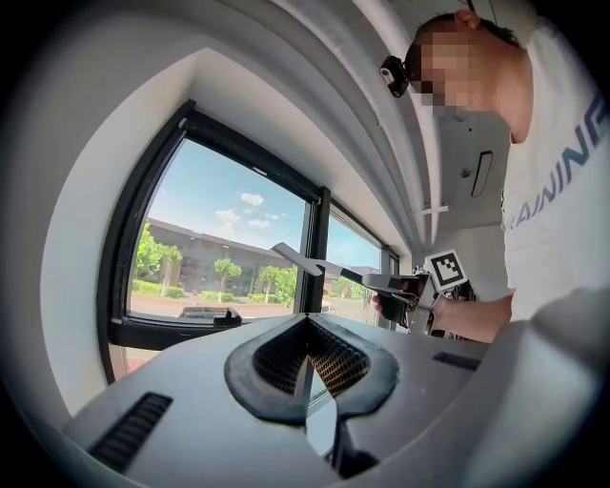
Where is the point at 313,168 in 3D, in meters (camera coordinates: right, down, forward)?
(0.045, -0.451, 0.811)

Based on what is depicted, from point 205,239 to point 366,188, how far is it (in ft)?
3.27

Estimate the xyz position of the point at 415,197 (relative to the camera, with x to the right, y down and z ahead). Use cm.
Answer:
(110.2, -45.5, 121.4)

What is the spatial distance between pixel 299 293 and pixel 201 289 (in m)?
0.51

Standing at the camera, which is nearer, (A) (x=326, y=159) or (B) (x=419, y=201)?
(A) (x=326, y=159)

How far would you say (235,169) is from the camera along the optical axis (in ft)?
2.08

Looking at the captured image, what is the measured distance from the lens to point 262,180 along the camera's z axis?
0.74 metres

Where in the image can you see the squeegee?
(307,264)

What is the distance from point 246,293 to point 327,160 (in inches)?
32.04

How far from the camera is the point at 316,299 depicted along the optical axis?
31.49 inches

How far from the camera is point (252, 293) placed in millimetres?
655

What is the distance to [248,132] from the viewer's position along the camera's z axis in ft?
1.90

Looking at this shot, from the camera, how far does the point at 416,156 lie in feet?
2.65

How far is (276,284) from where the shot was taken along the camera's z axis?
29.86 inches

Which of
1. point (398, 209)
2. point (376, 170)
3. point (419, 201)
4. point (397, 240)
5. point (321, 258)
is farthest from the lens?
point (397, 240)

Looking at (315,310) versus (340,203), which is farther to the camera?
(340,203)

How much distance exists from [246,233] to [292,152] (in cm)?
49.2

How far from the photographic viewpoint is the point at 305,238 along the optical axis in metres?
0.89
